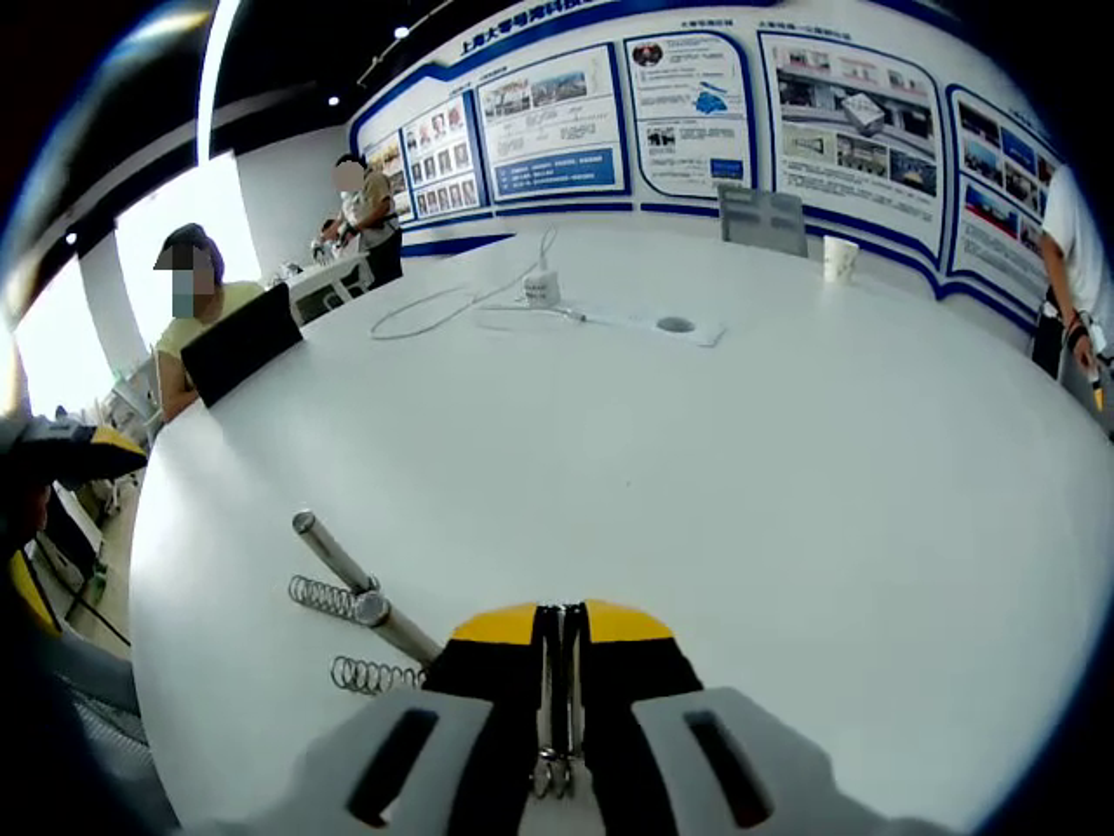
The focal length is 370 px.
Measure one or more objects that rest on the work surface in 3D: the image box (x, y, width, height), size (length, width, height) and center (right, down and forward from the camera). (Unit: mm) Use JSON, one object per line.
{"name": "metal rod", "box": [353, 590, 87, 77], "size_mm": [12, 12, 58], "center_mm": [-53, 80, 106]}

